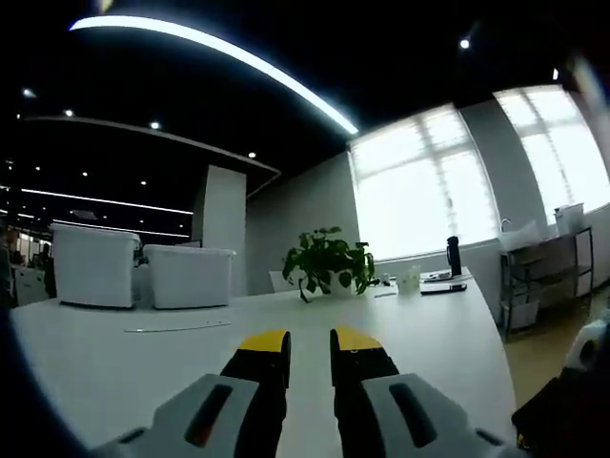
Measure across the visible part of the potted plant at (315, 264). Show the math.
Physical size ≈ 40.2 cm
Edge pixels: (283, 270), (372, 256)
Size in the image = √((372 - 283)² + (270 - 256)²) = 90 px
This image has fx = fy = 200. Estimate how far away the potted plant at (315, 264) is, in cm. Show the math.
Distance from the camera = focal length · physical size / size in the image = 200 · 40.2 / 90 = 89.3 cm
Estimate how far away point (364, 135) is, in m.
2.60
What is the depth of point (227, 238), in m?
2.88
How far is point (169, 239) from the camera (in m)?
4.79
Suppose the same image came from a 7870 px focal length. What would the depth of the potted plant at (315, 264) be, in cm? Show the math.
Distance from the camera = focal length · physical size / size in the image = 7870 · 40.2 / 90 = 3515.3 cm
